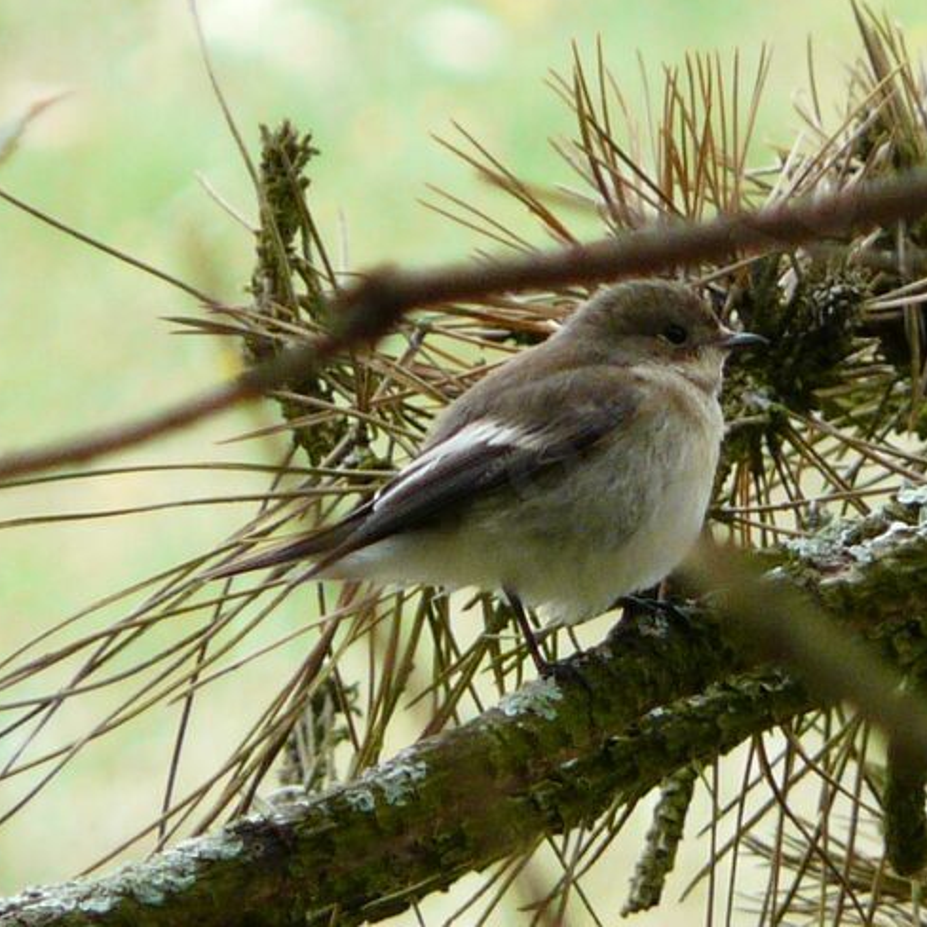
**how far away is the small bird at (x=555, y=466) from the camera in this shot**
~71.8 centimetres

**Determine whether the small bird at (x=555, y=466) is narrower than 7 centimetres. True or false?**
True

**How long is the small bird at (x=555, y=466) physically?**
~12.3 centimetres

